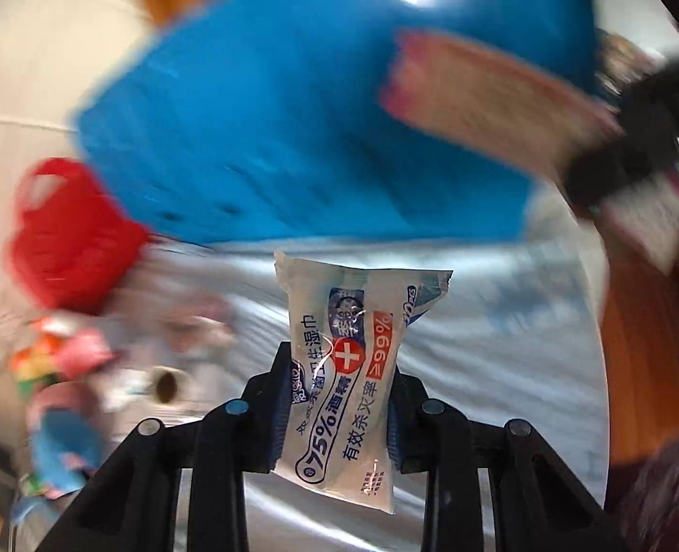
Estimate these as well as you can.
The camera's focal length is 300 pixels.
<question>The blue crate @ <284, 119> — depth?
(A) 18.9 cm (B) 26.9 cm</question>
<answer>A</answer>
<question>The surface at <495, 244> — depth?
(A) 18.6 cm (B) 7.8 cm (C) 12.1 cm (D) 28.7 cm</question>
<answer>D</answer>
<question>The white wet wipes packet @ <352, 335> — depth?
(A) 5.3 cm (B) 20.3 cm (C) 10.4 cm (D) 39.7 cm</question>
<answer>C</answer>
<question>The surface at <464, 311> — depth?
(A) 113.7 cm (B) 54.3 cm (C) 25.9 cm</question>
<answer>C</answer>
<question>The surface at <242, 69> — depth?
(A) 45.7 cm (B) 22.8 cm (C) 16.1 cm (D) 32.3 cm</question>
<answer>C</answer>
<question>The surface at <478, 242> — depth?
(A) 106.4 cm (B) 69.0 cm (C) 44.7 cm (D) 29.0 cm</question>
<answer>D</answer>
